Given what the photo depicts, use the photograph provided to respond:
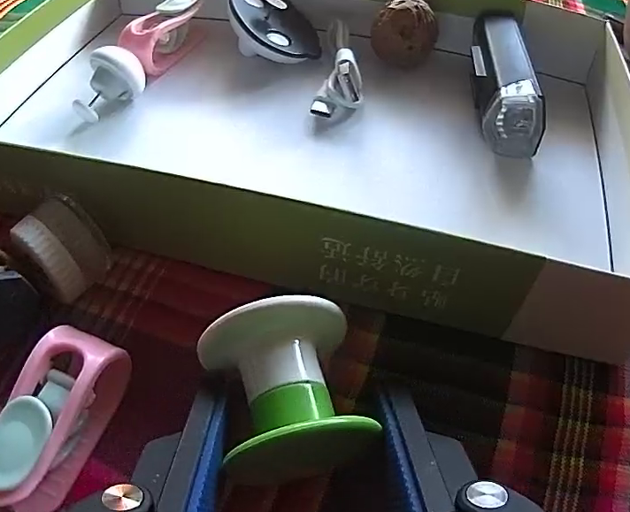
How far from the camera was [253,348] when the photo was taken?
0.112 metres

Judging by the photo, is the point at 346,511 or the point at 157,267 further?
the point at 157,267

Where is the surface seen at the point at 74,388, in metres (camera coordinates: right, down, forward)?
(-0.052, 0.029, 0.107)

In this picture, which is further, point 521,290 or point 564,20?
point 564,20

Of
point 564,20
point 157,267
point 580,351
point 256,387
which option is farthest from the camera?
point 564,20

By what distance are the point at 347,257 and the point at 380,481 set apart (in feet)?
0.173

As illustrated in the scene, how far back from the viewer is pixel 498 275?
11.7 centimetres

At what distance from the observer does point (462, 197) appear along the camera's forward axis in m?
0.170

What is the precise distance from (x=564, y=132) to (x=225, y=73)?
138mm

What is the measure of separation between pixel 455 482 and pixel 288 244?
0.226 ft

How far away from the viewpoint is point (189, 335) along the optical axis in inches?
5.49

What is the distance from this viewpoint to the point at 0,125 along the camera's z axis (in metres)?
0.194

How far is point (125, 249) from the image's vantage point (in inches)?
6.15

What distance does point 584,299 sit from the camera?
0.376 feet

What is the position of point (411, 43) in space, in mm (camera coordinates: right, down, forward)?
(38, -83, 200)

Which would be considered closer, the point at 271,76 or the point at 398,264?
the point at 398,264

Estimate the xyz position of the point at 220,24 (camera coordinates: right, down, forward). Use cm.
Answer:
(-4.4, -11.1, 24.1)

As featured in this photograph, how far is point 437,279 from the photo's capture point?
125 millimetres

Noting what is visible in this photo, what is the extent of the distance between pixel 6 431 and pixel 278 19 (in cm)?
18.5

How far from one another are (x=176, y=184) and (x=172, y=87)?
101mm

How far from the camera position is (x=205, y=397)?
4.21 inches

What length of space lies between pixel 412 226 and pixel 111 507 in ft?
0.261

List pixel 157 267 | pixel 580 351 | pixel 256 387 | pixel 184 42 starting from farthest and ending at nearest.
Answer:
1. pixel 184 42
2. pixel 157 267
3. pixel 580 351
4. pixel 256 387
